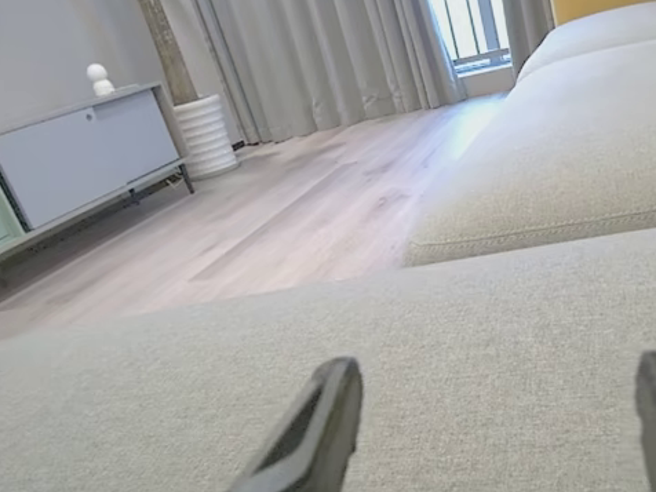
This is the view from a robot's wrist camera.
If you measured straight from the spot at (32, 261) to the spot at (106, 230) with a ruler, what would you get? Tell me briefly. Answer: Approximately 0.30 m.
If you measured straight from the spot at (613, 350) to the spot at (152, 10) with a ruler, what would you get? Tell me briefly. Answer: Approximately 3.57 m.
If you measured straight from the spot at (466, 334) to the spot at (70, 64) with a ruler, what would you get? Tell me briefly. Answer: Approximately 3.36 m.
